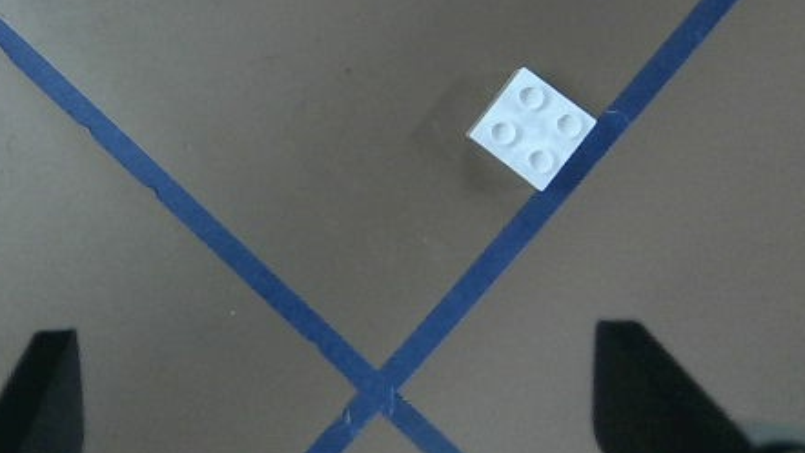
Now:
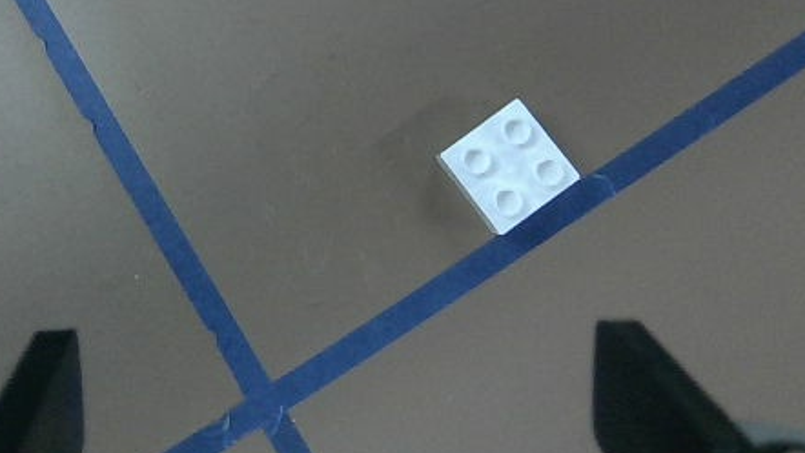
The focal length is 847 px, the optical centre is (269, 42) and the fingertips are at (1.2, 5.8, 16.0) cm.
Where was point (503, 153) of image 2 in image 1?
[524, 120]
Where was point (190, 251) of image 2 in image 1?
[273, 278]
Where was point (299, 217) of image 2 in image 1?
[360, 221]
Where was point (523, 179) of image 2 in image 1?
[548, 137]
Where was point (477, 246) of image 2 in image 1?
[524, 203]
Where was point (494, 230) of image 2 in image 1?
[534, 187]
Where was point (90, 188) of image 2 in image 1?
[168, 246]
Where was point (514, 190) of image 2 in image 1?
[542, 149]
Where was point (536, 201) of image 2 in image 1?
[564, 153]
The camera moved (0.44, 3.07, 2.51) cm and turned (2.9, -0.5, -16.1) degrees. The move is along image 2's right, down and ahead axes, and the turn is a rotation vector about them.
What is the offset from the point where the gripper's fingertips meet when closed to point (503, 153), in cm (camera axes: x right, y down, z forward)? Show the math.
Match in image 1: (524, 120)
Lens distortion: small
Corrected for the turn = (524, 120) rotated by (-2.9, 0.5, 16.1) degrees = (496, 233)
Shift in y = 233 - 153 = 80 px
Pixels from centre = 233 - 42 = 191 px
Depth = (focal length * move down - pixels from centre * move ahead) / shift = (847 * 3.07 - 191 * 2.51) / 80 = (2600.29 - 479.41) / 80 = 2120.88 / 80 = 26.5 cm
Right of the camera = (x - centre x) * depth / focal length = (503 - 269) * 26.5 / 847 = 7.3 cm
Down from the camera = (y - centre y) * depth / focal length = (153 - 42) * 26.5 / 847 = 3.5 cm
Offset = (right, down, depth) - fingertips = (7.3, 3.5, 26.5) - (1.2, 5.8, 16.0) = (6.1, -2.3, 10.5) cm
Would closing now pinch that exact spot? no
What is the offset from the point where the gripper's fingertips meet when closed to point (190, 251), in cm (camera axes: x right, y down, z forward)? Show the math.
Match in image 1: (273, 278)
Lens distortion: small
Corrected for the turn = (273, 278) rotated by (-2.9, 0.5, 16.1) degrees = (208, 317)
Shift in y = 317 - 251 = 66 px
Pixels from centre = 317 - 42 = 275 px
Depth = (focal length * move down - pixels from centre * move ahead) / shift = (847 * 3.07 - 275 * 2.51) / 66 = (2600.29 - 690.25) / 66 = 1910.04 / 66 = 28.9 cm
Right of the camera = (x - centre x) * depth / focal length = (190 - 269) * 28.9 / 847 = -2.7 cm
Down from the camera = (y - centre y) * depth / focal length = (251 - 42) * 28.9 / 847 = 7.1 cm
Offset = (right, down, depth) - fingertips = (-2.7, 7.1, 28.9) - (1.2, 5.8, 16.0) = (-3.9, 1.3, 12.9) cm
Would closing now pinch that exact spot? no
